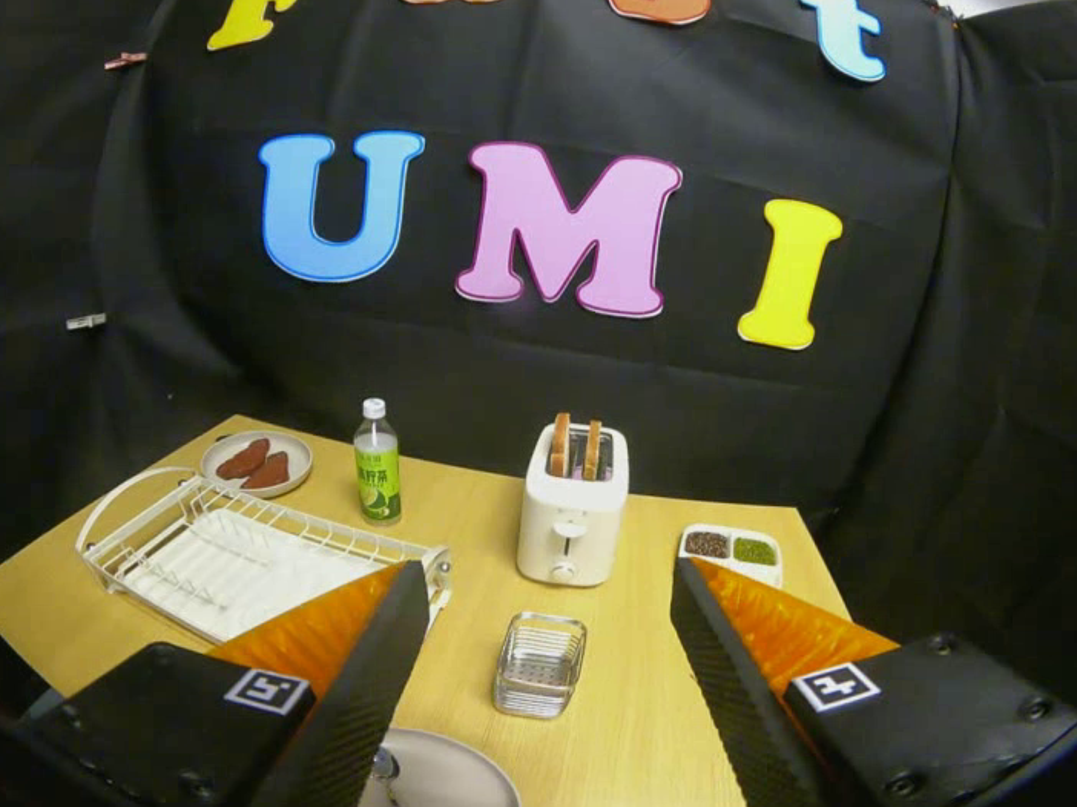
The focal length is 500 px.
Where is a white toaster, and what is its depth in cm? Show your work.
Location: (574, 507)
Endpoints: (525, 492), (623, 512)
Size in the image = sqrt((623 - 525)^2 + (512 - 492)^2) = 100 px
Actual size: about 11.0 cm
Depth = focal length * actual size / size in the image = 500 * 11.0 / 100 = 55.0 cm
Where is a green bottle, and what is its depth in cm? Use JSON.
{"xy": [378, 461], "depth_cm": 60.1}
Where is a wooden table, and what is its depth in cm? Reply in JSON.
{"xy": [625, 731], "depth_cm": 34.6}
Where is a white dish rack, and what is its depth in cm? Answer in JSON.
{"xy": [240, 553], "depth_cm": 50.9}
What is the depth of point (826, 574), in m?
0.581
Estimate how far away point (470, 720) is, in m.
0.350
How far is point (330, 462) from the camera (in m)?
0.772
